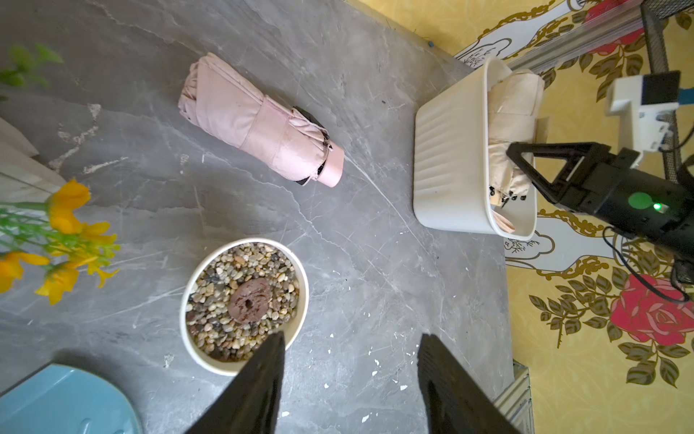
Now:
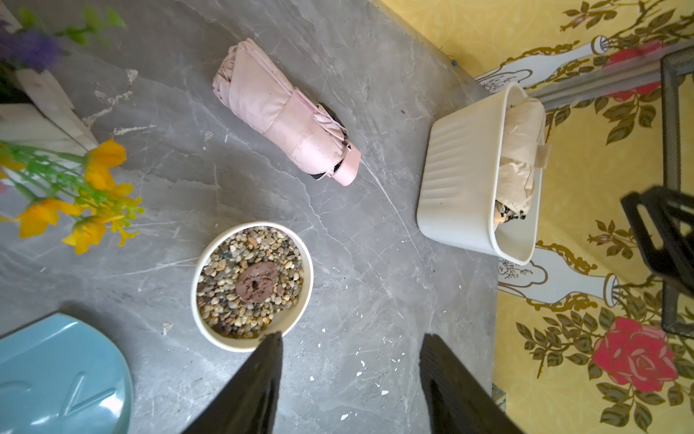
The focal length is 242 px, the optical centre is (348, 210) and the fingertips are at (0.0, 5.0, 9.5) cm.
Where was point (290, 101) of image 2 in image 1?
[261, 110]
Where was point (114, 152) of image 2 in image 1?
[76, 193]
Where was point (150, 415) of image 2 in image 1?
out of view
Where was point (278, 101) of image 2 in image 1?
[249, 112]
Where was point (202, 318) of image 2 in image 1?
[197, 346]
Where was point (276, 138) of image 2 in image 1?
[253, 150]
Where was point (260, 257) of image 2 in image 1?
[250, 275]
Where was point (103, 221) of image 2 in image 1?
[76, 266]
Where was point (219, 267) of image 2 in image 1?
[208, 292]
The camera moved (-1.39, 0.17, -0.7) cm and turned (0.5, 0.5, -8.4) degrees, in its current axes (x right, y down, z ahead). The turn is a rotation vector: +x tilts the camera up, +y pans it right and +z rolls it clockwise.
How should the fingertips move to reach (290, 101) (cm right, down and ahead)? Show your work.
Same point in image 1: (261, 110)
Lens distortion: small
With the camera's turn undone = (261, 110) rotated by (-0.5, -0.5, 8.4) degrees = (274, 100)
Shift in x = 274 - 290 = -16 px
Pixels from centre = 274 - 348 = -74 px
Depth = (focal length × move right - pixels from centre × move ahead) / shift = (242 × (-1.39) - (-74) × (-0.7)) / (-16) = (-336.38 - 51.8) / (-16) = -388.18 / (-16) = 24.3 cm
Right of the camera ≈ -5.8 cm
Down from the camera ≈ -10.2 cm
From the fingertips = (right, down, depth) - fingertips = (-5.8, -10.2, 24.3) - (0.0, 5.0, 9.5) = (-5.8, -15.2, 14.8) cm
Between the fingers? no
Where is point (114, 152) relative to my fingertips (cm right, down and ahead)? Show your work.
Same point in image 1: (76, 193)
Lens distortion: small
With the camera's turn undone = (76, 193) rotated by (-0.5, -0.5, 8.4) degrees = (77, 155)
Shift in x = 77 - 114 = -37 px
Pixels from centre = 77 - 348 = -271 px
Depth = (focal length × move right - pixels from centre × move ahead) / shift = (242 × (-1.39) - (-271) × (-0.7)) / (-37) = (-336.38 - 189.7) / (-37) = -526.08 / (-37) = 14.2 cm
Right of the camera ≈ -13.8 cm
Down from the camera ≈ -3.2 cm
From the fingertips = (right, down, depth) - fingertips = (-13.8, -3.2, 14.2) - (0.0, 5.0, 9.5) = (-13.8, -8.2, 4.7) cm
Between the fingers? no
